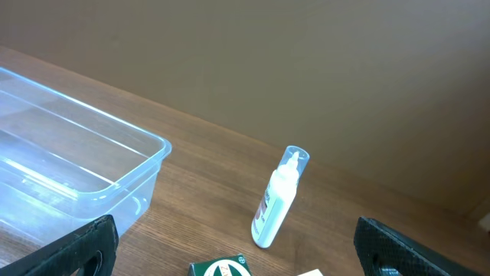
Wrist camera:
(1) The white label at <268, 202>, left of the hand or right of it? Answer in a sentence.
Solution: Relative to the end effector, the white label at <268, 202> falls on the right.
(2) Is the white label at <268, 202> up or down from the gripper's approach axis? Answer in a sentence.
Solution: For pointing at the white label at <268, 202>, the required vertical shift in the gripper's frame is down.
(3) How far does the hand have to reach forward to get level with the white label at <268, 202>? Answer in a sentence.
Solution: Moving straight along its axis, the tool tip reaches the level of the white label at <268, 202> after 7.1 inches.
